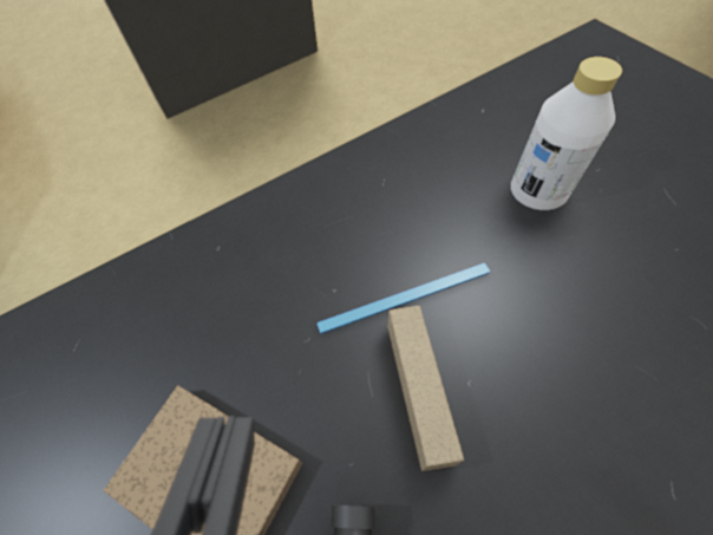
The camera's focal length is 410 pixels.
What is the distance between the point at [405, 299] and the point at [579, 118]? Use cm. 21.1
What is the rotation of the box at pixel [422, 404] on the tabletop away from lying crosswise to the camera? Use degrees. 80
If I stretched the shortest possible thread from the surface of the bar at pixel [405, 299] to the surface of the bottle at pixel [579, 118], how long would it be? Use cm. 9.2
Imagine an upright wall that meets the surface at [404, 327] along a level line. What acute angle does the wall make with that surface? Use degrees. 90
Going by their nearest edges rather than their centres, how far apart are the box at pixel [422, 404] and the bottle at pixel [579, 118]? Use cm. 18.4
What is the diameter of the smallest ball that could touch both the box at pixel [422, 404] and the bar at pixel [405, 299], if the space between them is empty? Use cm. 1.6
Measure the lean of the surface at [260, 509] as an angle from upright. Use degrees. 90
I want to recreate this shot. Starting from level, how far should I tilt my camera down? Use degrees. 58
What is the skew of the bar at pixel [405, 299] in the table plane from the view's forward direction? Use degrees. 72
